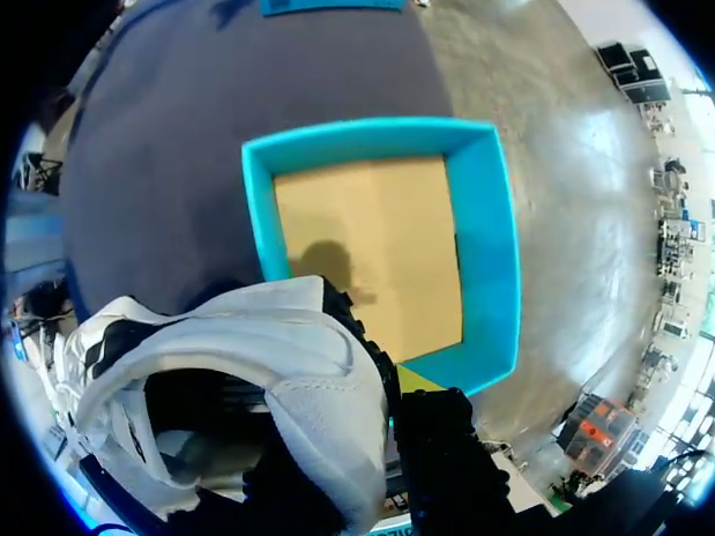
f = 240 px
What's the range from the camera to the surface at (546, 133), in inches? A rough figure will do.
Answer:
50 in
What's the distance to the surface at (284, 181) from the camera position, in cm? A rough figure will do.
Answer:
34 cm
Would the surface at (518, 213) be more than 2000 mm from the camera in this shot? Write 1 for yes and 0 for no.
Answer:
0
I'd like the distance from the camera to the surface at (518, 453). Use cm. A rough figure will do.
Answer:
186 cm
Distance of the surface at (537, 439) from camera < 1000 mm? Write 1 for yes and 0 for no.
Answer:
0
